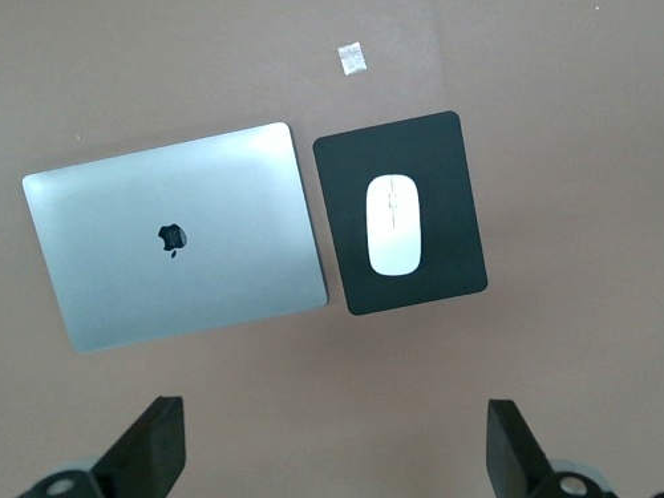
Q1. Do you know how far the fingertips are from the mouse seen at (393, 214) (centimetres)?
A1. 40.9 cm

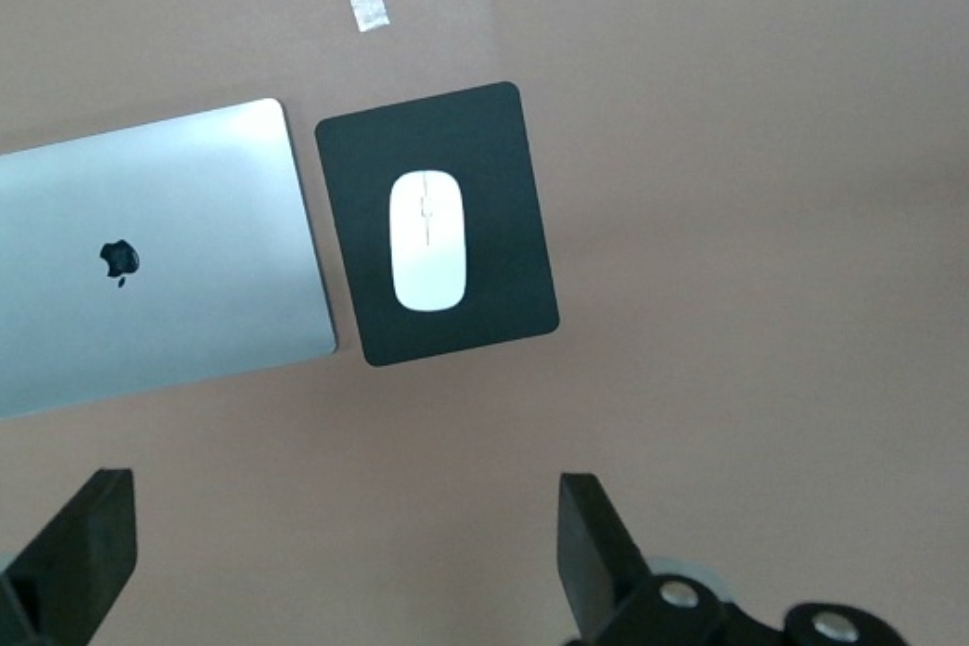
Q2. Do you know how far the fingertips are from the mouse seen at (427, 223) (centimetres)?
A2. 40.9 cm

